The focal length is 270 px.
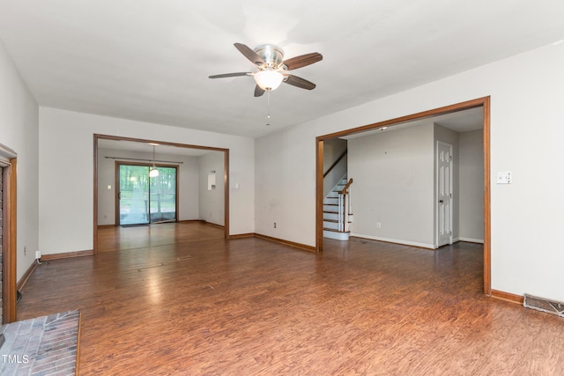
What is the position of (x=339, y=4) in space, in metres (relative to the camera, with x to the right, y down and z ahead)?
(0.41, -1.29, 1.93)

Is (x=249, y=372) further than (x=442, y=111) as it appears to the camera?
No

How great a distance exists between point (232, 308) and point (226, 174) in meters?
4.13

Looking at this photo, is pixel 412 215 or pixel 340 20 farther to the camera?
pixel 412 215

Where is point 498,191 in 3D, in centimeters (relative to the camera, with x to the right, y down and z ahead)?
(220, 4, 277)

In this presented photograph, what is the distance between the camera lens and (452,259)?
4414 millimetres

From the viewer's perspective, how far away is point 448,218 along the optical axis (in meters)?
5.65

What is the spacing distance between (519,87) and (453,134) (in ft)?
11.4

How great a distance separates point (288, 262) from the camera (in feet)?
13.7

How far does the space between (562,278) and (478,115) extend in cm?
330

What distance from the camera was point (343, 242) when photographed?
5.81 m

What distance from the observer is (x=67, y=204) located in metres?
4.52

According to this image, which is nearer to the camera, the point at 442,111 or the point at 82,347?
the point at 82,347

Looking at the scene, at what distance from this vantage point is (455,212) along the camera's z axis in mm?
5828

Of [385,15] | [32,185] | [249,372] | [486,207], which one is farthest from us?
[32,185]

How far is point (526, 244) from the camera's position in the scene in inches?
103

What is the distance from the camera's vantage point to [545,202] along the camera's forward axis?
2490mm

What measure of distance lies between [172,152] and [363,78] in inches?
295

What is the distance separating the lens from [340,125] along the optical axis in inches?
177

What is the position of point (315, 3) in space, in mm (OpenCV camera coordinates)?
(231, -1293, 1907)

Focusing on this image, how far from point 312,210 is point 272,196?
1.30 meters

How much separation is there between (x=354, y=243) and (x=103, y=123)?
17.3ft

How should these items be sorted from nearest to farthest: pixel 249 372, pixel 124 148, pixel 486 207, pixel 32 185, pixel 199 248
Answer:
pixel 249 372
pixel 486 207
pixel 32 185
pixel 199 248
pixel 124 148
